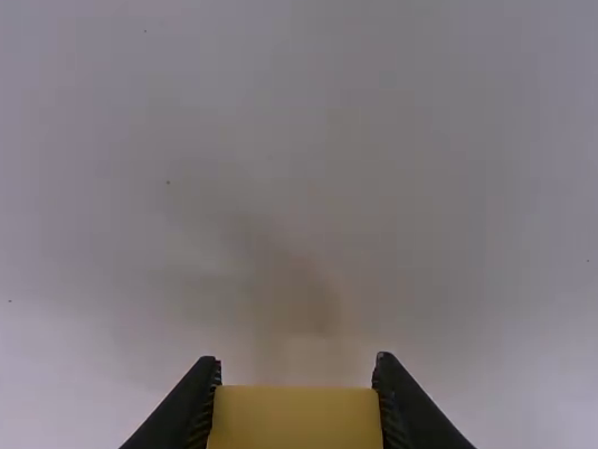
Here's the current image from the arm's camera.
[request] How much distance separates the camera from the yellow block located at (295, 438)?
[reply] Looking through the camera, the yellow block located at (295, 438) is about 8.0 centimetres away.
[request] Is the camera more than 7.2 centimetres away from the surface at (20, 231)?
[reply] yes
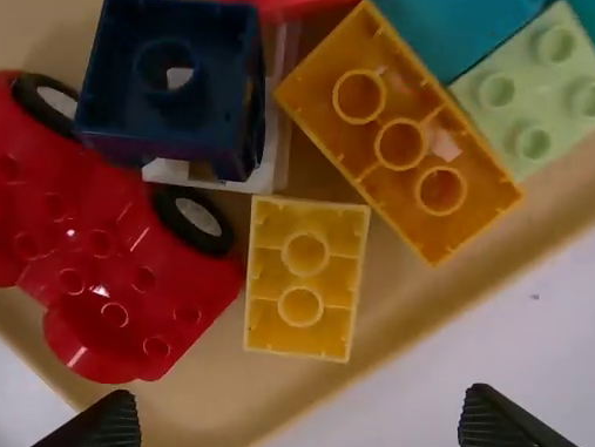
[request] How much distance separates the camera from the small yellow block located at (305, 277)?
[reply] Looking through the camera, the small yellow block located at (305, 277) is about 13.1 centimetres away.
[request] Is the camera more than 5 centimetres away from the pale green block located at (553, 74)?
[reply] yes
